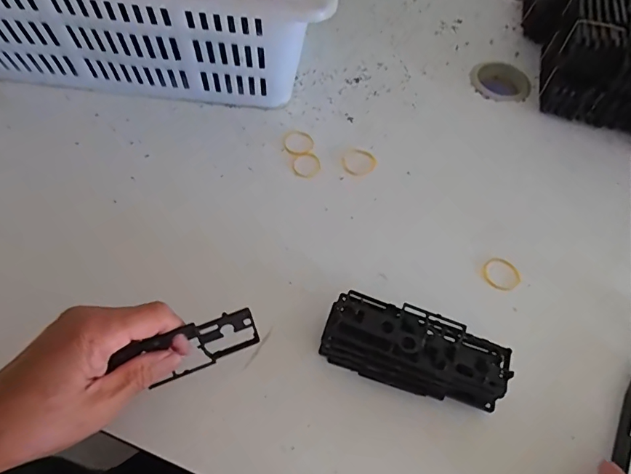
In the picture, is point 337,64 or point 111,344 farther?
point 337,64

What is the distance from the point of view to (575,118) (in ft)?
1.616

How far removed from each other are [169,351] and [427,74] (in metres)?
0.431

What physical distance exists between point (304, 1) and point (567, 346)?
0.356 m

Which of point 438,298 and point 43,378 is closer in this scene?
point 43,378

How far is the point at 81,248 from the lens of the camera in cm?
39.1

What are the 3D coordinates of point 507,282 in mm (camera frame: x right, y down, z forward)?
(166, 39, 383)

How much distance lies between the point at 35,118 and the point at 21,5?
0.167m

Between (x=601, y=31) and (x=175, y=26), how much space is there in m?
0.411

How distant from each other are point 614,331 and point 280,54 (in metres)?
0.376

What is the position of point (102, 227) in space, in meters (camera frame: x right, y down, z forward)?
(-0.187, -0.009, 0.390)

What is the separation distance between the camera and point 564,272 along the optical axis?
38.9cm

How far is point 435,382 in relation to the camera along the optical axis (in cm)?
30.8

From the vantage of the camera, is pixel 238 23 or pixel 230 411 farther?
pixel 238 23

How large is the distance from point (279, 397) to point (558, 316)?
0.782 feet

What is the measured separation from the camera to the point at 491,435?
12.54 inches

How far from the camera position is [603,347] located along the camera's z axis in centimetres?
35.7

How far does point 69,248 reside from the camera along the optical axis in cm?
38.8

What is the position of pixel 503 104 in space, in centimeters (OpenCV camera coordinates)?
(21.6, -15.2, 50.9)

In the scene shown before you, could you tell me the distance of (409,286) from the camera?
38.5 cm

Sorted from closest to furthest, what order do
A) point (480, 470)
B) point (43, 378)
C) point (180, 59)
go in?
point (43, 378) → point (480, 470) → point (180, 59)

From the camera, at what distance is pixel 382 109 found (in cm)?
49.5

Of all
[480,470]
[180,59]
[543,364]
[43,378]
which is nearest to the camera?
[43,378]
